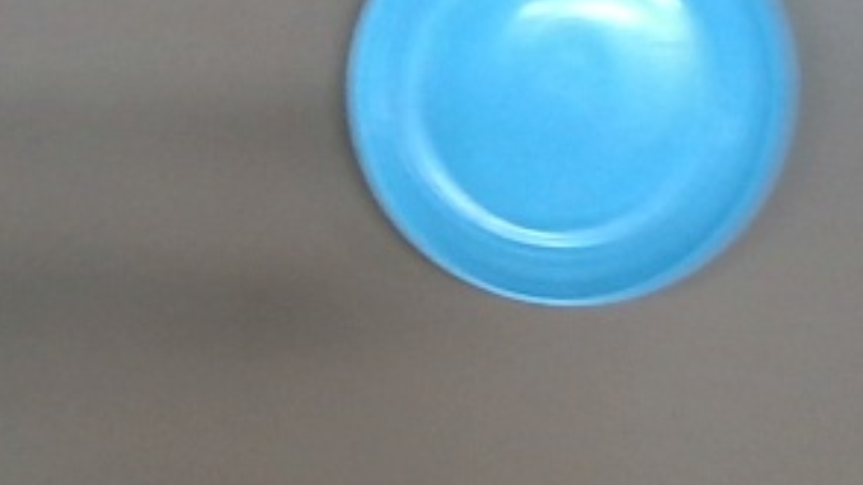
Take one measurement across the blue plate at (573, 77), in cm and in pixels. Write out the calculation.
Actual size ≈ 20.3 cm
Opposite edges: (347, 88), (796, 88)
Apparent size = 796 − 347 = 449 px
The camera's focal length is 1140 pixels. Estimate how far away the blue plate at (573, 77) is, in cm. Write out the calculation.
Distance from the camera = focal length × actual size / apparent size = 1140 × 20.3 / 449 = 51.5 cm
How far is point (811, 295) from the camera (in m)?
0.540
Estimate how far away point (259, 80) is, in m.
0.550
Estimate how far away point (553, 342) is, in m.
0.552
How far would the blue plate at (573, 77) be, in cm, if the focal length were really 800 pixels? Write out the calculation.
Distance from the camera = focal length × actual size / apparent size = 800 × 20.3 / 449 = 36.2 cm
